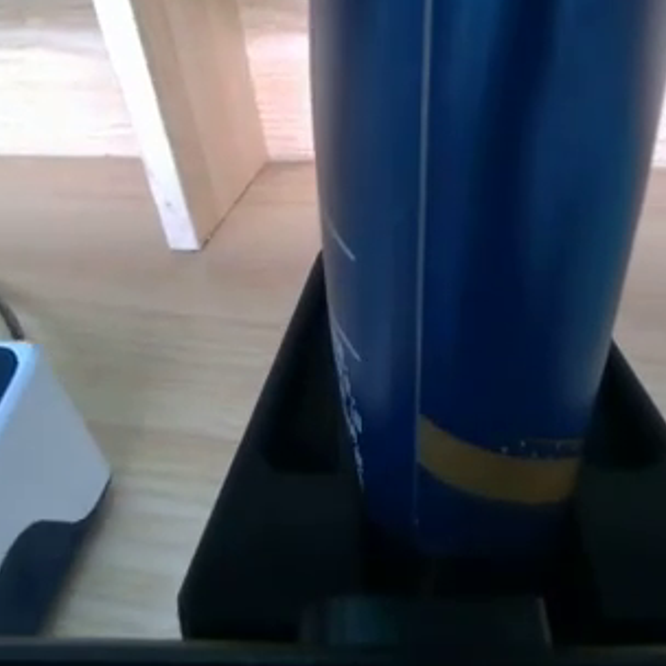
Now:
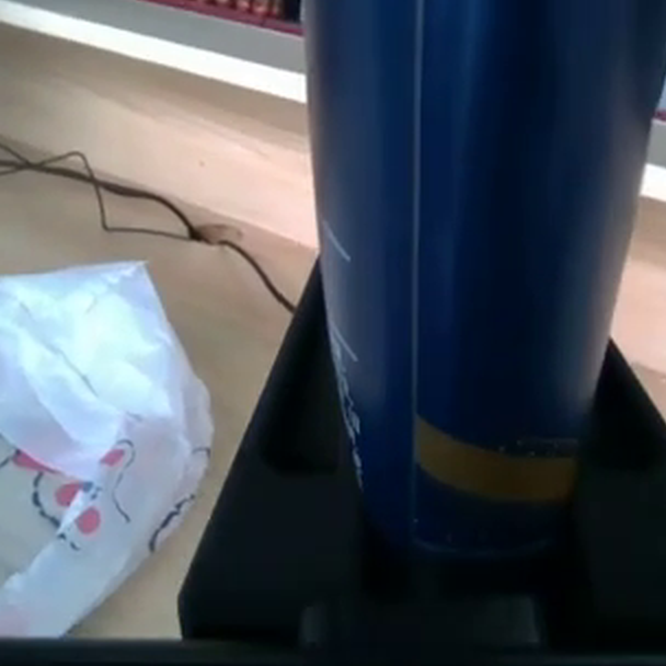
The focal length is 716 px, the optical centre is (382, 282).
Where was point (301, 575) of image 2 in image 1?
on the gripper
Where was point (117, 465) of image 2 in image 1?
out of view
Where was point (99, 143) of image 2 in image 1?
out of view
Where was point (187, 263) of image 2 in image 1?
out of view
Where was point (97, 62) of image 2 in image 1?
out of view
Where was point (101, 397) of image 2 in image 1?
out of view
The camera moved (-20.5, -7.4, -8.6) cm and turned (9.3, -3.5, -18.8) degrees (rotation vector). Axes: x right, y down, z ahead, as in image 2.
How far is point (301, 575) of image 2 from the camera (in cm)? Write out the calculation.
Match in image 1: it moves with the camera, so can't triangulate
Estimated depth ≈ 6.7 cm
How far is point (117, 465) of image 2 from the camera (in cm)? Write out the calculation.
Match in image 1: out of view, so can't triangulate
Estimated depth ≈ 31.1 cm
